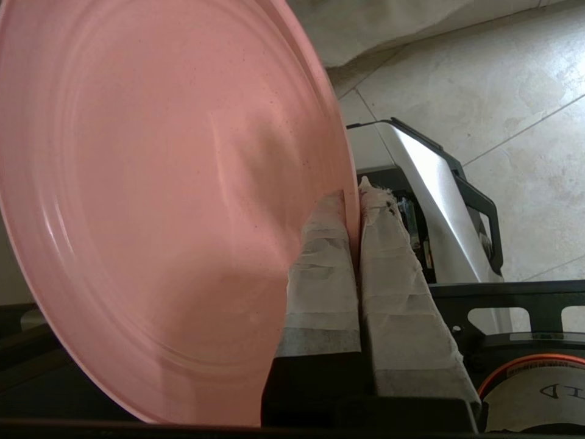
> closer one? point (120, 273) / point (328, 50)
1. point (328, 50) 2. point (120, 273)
2
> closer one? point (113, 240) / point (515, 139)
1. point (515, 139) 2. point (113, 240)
2
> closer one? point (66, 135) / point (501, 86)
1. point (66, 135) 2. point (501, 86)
1
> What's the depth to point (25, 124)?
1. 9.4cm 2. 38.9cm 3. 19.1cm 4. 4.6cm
3
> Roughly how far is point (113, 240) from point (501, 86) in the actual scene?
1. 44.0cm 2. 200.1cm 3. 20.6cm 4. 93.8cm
4
